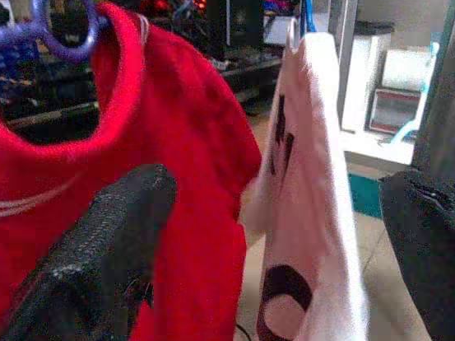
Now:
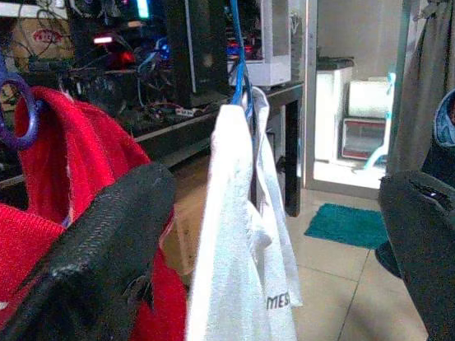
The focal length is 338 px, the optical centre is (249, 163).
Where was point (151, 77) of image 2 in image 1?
[186, 25]
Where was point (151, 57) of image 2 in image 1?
[186, 4]
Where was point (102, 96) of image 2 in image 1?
hidden
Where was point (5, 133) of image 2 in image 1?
[54, 46]
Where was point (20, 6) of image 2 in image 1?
out of view
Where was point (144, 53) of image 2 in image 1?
out of view
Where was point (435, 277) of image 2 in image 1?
on the gripper
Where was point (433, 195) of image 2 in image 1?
on the gripper
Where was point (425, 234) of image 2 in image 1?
on the gripper
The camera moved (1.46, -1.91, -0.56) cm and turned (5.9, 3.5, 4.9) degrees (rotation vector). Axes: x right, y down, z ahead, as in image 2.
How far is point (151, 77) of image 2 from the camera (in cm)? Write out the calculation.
Match in image 1: (186, 25)
Lens distortion: small
With the camera's turn undone = (186, 25) rotated by (-5.9, -3.5, -4.9) degrees = (157, 69)
Disparity in y = 69 - 77 = -8 px, too small to triangulate
Estimated depth ≈ 89.7 cm
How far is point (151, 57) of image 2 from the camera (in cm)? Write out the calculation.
Match in image 1: (186, 4)
Lens distortion: small
With the camera's turn undone = (186, 4) rotated by (-5.9, -3.5, -4.9) degrees = (156, 49)
Disparity in y = 49 - 57 = -8 px, too small to triangulate
Estimated depth ≈ 93.2 cm
